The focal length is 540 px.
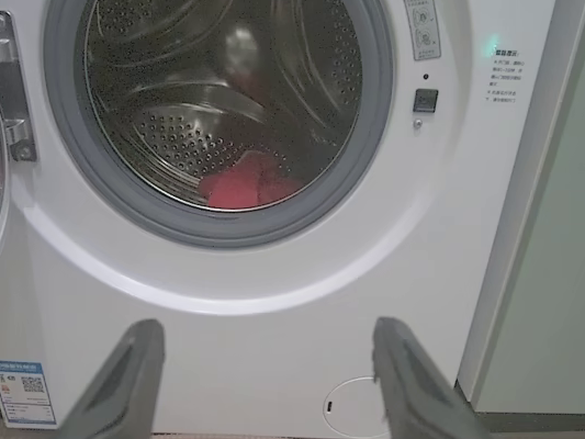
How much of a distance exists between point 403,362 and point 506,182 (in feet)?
1.712

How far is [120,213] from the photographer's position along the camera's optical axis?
60.1 centimetres

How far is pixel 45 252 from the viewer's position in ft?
1.981

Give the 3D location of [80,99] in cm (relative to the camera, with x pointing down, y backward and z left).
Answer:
(-12.0, -55.0, 21.3)

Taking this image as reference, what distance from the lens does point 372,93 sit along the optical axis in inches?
21.44

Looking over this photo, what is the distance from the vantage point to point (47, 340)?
662 mm

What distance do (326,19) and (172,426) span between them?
554 mm

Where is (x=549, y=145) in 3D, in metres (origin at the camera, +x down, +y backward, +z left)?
(-0.075, -0.562, -0.262)

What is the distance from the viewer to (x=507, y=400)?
711 millimetres

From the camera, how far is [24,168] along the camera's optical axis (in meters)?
0.576

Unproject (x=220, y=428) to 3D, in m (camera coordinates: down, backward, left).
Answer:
(0.292, -0.729, 0.101)

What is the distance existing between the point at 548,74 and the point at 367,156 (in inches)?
7.37

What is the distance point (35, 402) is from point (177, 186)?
37.2 cm

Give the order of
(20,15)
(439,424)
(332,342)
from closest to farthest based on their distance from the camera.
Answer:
(439,424), (20,15), (332,342)

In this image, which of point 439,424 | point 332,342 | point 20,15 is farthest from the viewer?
point 332,342

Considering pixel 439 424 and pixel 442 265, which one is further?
pixel 442 265

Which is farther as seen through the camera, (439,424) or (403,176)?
(403,176)

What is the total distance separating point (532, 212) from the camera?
0.592 metres

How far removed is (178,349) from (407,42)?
435 mm

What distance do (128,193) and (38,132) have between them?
0.108 meters

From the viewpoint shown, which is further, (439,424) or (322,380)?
(322,380)

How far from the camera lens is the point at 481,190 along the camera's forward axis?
570 millimetres

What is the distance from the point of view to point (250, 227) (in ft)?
2.031
